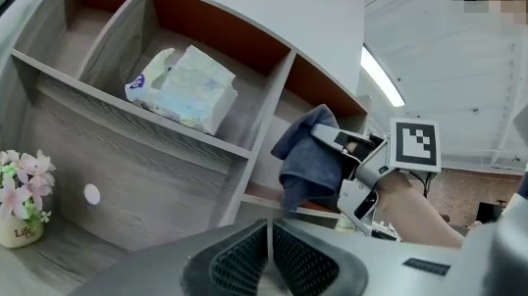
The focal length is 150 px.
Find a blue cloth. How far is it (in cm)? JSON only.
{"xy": [310, 173], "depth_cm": 21.5}
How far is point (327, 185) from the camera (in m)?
0.203
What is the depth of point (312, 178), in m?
0.211
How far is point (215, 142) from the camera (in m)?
0.201
